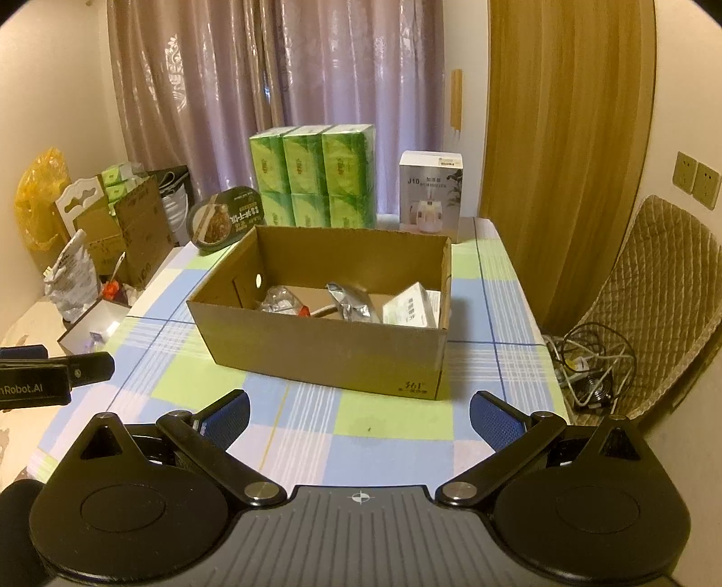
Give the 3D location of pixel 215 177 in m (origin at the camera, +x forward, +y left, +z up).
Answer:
(1.644, 0.812, 0.742)

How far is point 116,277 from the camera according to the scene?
3.629 feet

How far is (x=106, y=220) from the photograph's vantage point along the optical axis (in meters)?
1.01

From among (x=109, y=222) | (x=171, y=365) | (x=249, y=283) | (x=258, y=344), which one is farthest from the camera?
(x=109, y=222)

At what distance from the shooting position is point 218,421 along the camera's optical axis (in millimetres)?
97

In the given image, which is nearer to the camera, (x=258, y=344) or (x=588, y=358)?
(x=258, y=344)

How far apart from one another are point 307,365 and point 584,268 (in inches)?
36.11

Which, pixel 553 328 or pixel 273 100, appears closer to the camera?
pixel 553 328

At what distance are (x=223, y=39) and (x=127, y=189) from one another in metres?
0.87

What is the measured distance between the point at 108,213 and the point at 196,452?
1.40 m

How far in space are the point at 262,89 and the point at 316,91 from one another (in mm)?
260

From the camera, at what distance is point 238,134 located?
147.6cm

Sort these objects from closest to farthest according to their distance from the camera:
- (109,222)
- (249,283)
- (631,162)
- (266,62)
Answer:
1. (249,283)
2. (631,162)
3. (109,222)
4. (266,62)

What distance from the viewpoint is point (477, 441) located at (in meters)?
0.37

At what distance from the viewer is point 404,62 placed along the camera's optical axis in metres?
1.19

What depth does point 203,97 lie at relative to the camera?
135.0cm

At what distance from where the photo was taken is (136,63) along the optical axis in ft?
3.88

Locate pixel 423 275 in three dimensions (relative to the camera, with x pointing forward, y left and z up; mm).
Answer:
(547, -102, 59)

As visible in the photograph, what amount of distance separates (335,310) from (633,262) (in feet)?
2.59

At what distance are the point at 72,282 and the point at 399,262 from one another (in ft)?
4.11

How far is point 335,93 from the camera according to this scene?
135.0cm

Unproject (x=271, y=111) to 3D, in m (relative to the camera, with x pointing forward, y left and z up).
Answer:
(1.380, 0.435, 0.962)

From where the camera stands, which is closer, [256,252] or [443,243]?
[443,243]
